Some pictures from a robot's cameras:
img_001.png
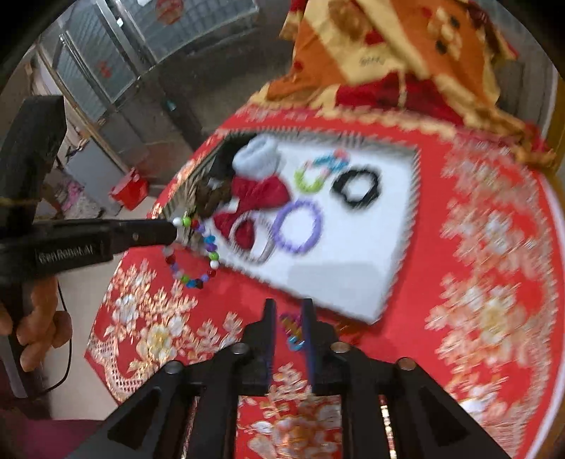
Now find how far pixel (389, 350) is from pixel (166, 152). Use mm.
1696
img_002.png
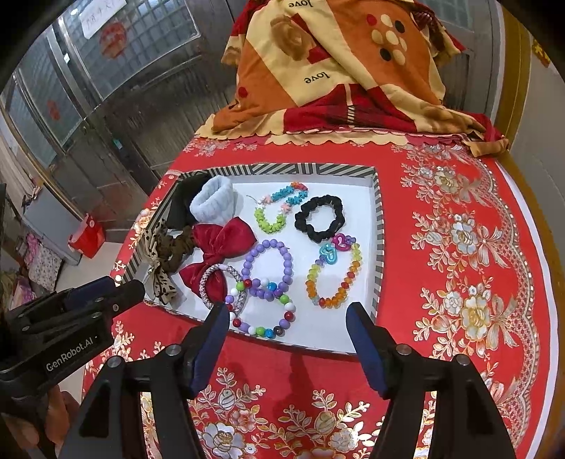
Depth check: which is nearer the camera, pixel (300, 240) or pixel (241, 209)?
pixel (300, 240)
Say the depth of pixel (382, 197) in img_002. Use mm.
276
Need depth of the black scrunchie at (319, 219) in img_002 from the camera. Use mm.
273
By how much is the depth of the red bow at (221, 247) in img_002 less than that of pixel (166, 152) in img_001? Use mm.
1049
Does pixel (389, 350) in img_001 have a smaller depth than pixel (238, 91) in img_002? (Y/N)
Y
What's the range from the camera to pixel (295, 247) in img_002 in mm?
259
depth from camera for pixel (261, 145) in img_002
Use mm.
400
